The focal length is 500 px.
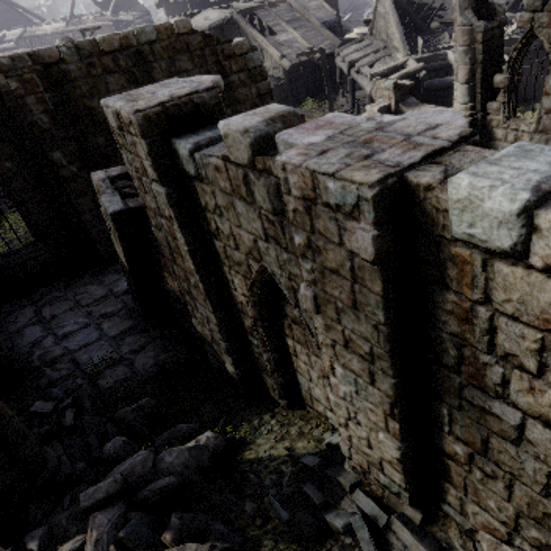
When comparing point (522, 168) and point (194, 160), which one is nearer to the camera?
point (522, 168)

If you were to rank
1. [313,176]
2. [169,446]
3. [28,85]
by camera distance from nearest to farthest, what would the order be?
[313,176]
[169,446]
[28,85]

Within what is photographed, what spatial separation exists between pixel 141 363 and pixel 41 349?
3284 millimetres

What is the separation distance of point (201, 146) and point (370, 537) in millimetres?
5587

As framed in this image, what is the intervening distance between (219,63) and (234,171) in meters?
13.6

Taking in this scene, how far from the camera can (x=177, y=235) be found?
8476mm

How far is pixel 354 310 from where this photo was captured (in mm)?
4803

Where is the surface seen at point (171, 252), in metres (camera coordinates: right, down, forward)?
(-1.72, -0.33, 9.28)

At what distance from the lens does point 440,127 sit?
4.50 metres

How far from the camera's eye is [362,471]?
6.67 m

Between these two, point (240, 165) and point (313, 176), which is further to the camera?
point (240, 165)

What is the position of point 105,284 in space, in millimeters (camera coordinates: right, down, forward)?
(-5081, 398, 16770)

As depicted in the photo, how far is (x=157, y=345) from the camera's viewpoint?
1336 cm

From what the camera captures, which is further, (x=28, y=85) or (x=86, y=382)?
(x=28, y=85)

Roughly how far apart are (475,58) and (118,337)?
1559 centimetres

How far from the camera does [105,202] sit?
10.8 metres

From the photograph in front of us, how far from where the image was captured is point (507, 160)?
3.49 metres

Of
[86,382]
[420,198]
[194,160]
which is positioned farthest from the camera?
[86,382]

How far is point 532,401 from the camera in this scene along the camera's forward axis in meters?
3.72

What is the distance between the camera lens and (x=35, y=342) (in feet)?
48.7

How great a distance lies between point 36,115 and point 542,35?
51.1 feet

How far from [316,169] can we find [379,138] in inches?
28.7

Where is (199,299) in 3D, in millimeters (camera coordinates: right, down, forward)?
(-1281, 484, 9311)
